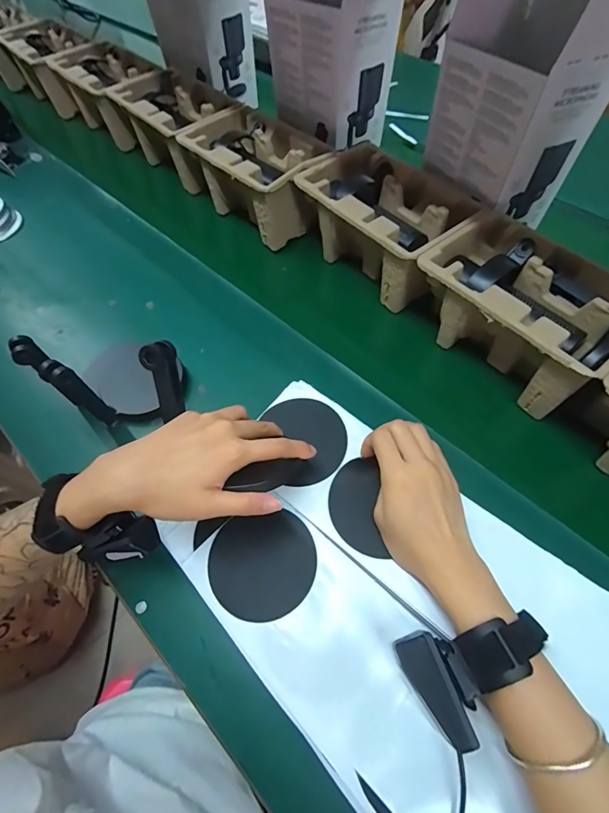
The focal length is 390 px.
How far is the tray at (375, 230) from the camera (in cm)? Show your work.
Edges: (294, 178), (480, 210)
Actual size ≈ 27.0 cm
Size in pixels = √((480 - 294)² + (210 - 178)²) = 189 px
Distance from the camera = focal length × actual size / size in pixels = 390 × 27.0 / 189 = 55.7 cm
